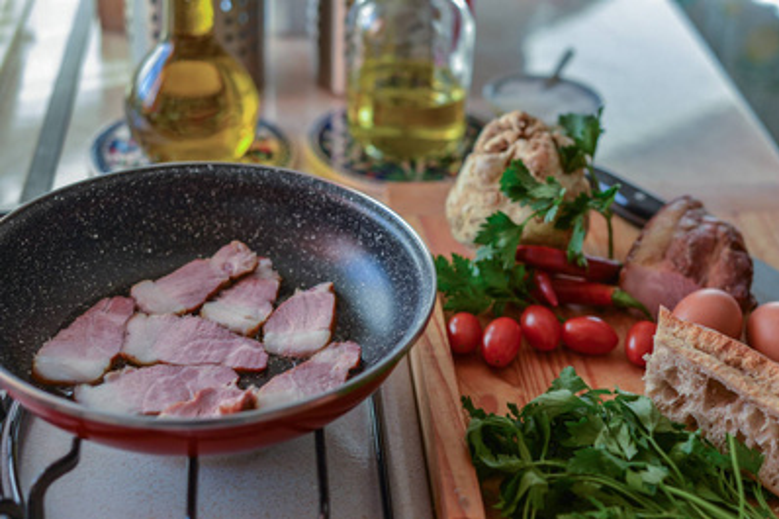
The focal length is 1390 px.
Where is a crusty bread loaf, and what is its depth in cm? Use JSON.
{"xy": [764, 420], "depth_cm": 89.3}
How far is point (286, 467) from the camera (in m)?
0.896
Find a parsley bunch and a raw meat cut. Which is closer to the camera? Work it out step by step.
Parsley bunch: pixel (507, 234), depth: about 102.7 cm
Raw meat cut: pixel (153, 386), depth: about 87.7 cm
Depths: 87.7 < 102.7
Answer: raw meat cut
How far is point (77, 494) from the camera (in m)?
0.865
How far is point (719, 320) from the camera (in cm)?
97.0
